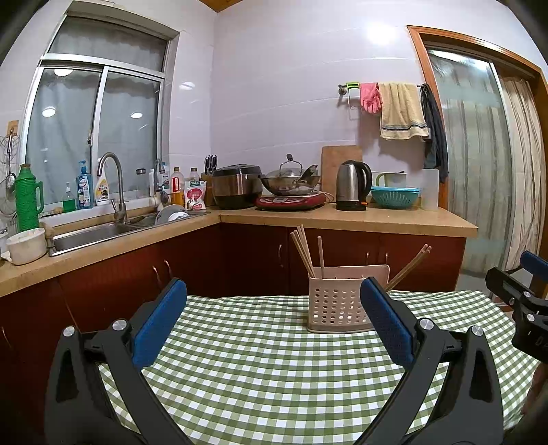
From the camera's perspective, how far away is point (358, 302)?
396mm

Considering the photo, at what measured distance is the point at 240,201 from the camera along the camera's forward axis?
112.0cm

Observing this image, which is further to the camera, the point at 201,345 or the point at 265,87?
the point at 265,87

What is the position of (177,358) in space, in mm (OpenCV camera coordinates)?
(-201, 288, 338)

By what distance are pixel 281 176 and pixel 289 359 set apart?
816 millimetres

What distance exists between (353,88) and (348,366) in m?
1.371

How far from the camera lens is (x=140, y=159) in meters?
1.272

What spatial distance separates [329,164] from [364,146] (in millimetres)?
254

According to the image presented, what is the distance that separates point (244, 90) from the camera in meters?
1.449

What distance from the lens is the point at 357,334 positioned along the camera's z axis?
0.405 m

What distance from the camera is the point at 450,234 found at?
55.4 centimetres

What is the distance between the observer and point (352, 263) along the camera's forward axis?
763 millimetres

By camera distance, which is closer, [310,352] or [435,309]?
[310,352]

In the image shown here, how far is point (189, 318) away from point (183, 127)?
4.628ft

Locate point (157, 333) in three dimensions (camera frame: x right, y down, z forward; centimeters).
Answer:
(-5.1, 4.9, 7.2)

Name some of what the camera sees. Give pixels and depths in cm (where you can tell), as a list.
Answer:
- table [260, 376]: 31.0 cm
- sink [92, 233]
- kettle [352, 185]: 90.5 cm
- kitchen counter [342, 219]: 75.6 cm
- perforated pale-pink utensil holder [337, 304]: 40.6 cm
- wok [291, 181]: 100.3 cm

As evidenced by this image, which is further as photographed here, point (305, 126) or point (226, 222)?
point (305, 126)

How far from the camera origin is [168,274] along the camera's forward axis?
735 millimetres
